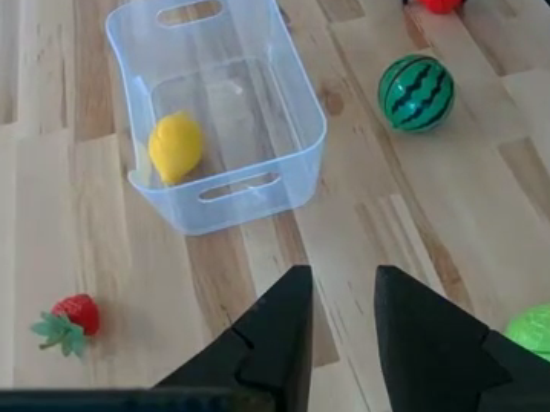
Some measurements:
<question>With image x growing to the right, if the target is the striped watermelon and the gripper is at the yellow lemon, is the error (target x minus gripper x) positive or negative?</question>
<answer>positive</answer>
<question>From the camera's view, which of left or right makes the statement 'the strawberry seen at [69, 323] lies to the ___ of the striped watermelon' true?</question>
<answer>left</answer>
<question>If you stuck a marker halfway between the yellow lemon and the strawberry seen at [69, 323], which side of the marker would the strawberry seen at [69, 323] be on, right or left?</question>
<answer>left</answer>
